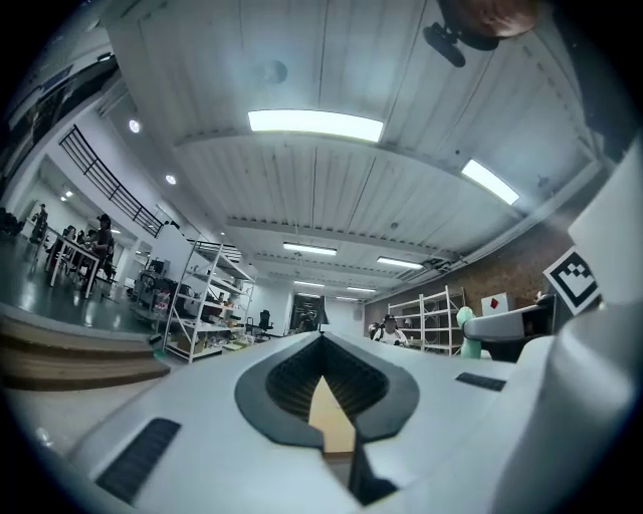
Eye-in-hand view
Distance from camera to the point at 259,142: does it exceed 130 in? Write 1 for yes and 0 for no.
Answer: 0
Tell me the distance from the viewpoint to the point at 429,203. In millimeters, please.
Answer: 2147
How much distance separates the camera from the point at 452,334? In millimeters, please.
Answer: 3010
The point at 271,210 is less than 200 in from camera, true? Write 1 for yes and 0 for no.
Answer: 1
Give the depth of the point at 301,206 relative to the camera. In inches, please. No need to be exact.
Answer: 107
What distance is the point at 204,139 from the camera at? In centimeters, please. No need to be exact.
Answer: 134
